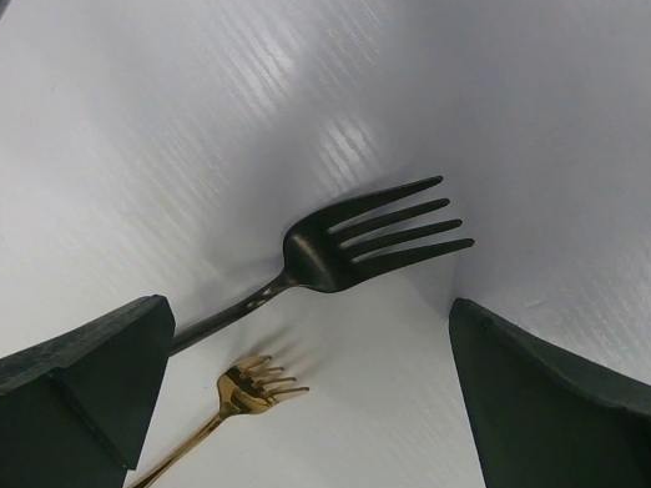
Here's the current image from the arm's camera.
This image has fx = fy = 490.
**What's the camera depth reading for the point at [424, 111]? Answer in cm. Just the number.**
12.4

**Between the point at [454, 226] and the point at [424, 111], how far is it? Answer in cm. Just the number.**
3.3

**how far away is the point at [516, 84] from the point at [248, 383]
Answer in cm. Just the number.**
13.9

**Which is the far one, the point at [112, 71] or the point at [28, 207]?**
point at [28, 207]

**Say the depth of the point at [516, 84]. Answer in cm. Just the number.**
11.5

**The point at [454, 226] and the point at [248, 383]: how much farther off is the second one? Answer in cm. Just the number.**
5.2

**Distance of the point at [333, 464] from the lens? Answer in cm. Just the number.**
20.3

